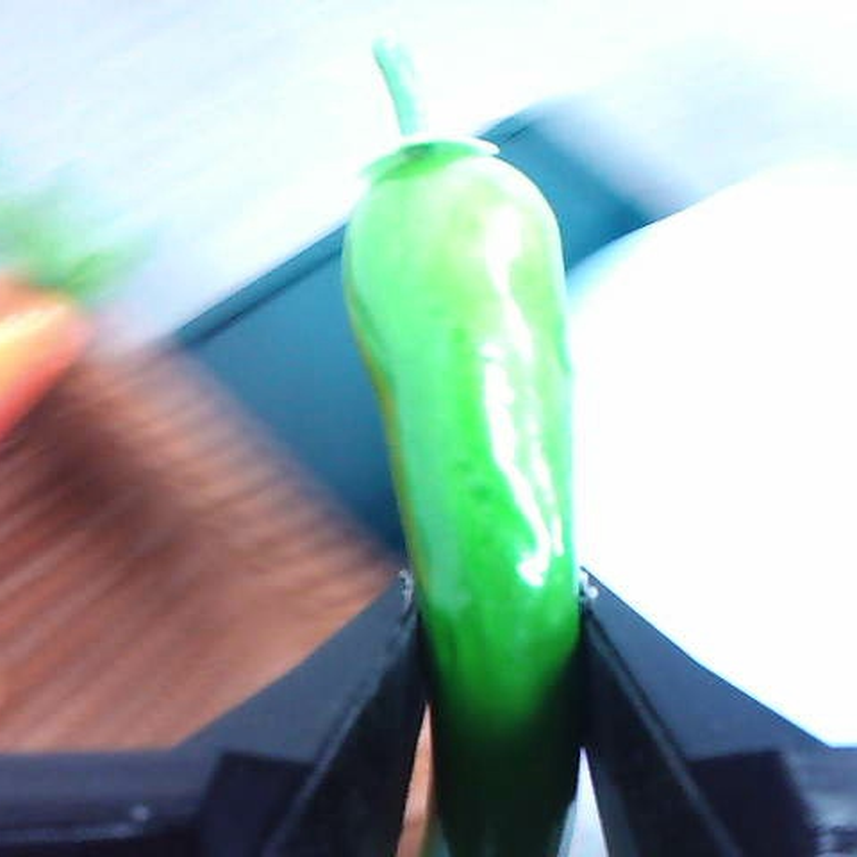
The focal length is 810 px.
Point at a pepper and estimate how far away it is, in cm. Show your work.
Location: (465, 449)
Edge pixels: (392, 454), (570, 441)
Apparent size = √((570 − 392)² + (454 − 441)²) = 178 px
True size ≈ 2.3 cm
Depth = focal length × true size ÷ apparent size = 810 × 2.3 ÷ 178 = 10.5 cm
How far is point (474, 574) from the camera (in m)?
0.10
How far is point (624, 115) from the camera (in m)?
0.47
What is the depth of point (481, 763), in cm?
10.5
